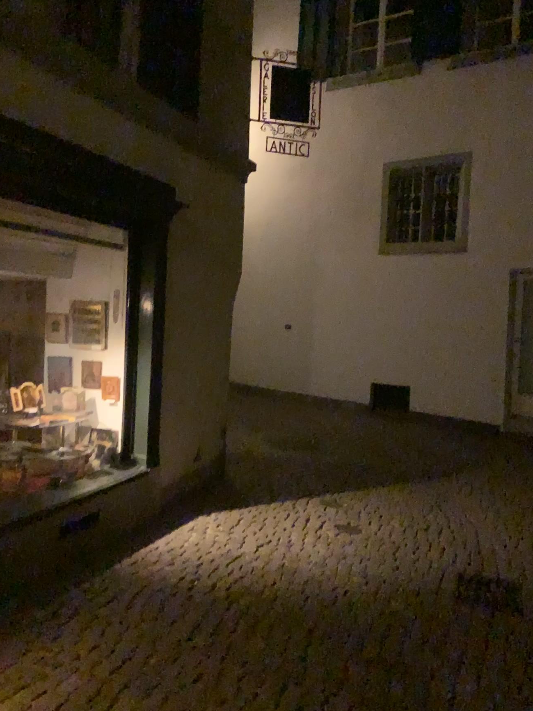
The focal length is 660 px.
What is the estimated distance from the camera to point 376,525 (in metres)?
4.96

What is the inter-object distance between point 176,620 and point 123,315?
222 cm

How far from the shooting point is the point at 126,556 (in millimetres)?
4135

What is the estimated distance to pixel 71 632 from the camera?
10.4ft

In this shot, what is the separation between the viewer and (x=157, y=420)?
4987mm

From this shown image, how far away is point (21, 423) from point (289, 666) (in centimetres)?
231

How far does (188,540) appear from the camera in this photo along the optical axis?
4.41 m

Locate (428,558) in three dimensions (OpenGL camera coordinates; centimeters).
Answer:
(108, -136, -444)

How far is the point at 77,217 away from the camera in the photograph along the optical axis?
414 cm

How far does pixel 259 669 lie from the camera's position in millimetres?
2969

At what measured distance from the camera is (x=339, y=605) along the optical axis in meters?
3.66

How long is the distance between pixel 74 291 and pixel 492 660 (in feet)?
11.7

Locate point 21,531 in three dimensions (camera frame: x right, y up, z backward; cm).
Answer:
(-131, -94, -356)

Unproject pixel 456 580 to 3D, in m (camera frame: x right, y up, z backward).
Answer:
(1.18, -1.40, -4.13)

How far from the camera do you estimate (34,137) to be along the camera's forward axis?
3357 millimetres

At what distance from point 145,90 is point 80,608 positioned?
10.9ft

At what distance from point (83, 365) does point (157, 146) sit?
169cm
